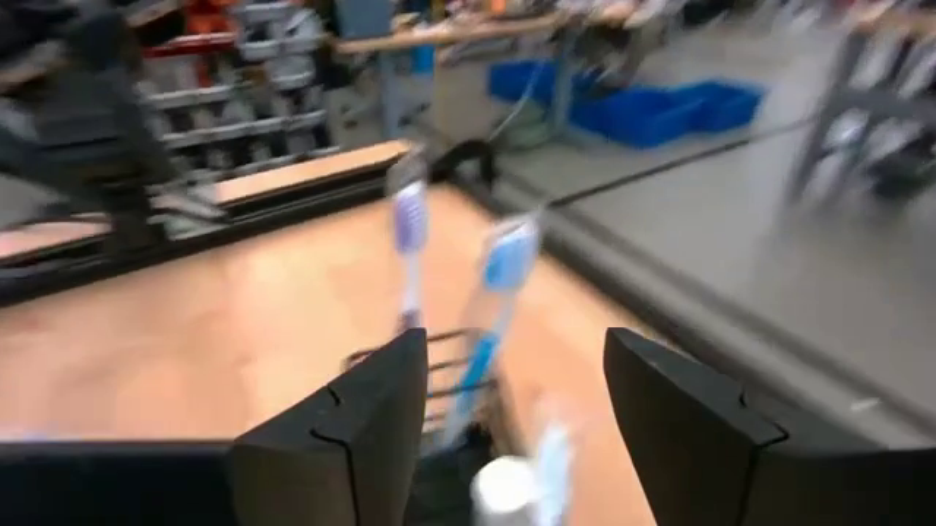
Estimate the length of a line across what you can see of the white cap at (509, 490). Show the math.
True size: about 2.6 cm
Endpoints: (471, 490), (536, 490)
Size in pixels = 536 - 471 = 65 px
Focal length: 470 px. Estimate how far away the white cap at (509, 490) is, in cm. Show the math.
Distance from the camera = focal length * true size / size in pixels = 470 * 2.6 / 65 = 18.8 cm
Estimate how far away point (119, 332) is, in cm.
41.6
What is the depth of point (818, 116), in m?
2.140
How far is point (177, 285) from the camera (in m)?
0.471
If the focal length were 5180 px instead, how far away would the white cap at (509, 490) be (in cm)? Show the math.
Distance from the camera = focal length * true size / size in pixels = 5180 * 2.6 / 65 = 207.2 cm
